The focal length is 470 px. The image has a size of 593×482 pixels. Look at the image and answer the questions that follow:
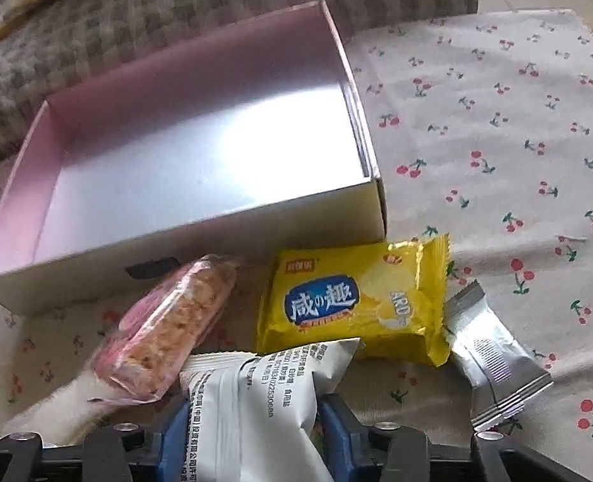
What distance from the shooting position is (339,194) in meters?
0.216

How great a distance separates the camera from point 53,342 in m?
0.267

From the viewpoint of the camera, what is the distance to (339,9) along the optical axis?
0.358 m

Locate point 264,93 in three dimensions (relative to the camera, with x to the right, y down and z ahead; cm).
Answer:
(-2.2, -11.1, 34.5)

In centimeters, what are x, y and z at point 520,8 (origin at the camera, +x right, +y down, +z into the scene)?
(51.9, -54.2, 90.9)

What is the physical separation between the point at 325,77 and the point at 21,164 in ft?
0.785

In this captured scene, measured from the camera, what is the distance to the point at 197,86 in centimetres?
37.0

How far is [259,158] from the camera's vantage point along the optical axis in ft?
1.000

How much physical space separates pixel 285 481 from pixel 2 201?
0.951 feet

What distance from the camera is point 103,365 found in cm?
18.5

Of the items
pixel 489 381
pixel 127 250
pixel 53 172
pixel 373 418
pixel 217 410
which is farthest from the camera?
pixel 53 172

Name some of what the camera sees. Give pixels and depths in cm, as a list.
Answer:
- empty pink cardboard box [202,139]: 33.3 cm
- white crinkly snack bag [262,425]: 11.8 cm
- cherry-print cloth [571,208]: 22.6 cm

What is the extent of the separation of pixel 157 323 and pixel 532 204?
7.90 inches

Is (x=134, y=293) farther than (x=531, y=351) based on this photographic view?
Yes

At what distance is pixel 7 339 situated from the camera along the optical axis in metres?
0.280

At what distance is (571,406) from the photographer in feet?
0.559

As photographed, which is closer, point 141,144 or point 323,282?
point 323,282

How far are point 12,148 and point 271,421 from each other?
0.435 metres
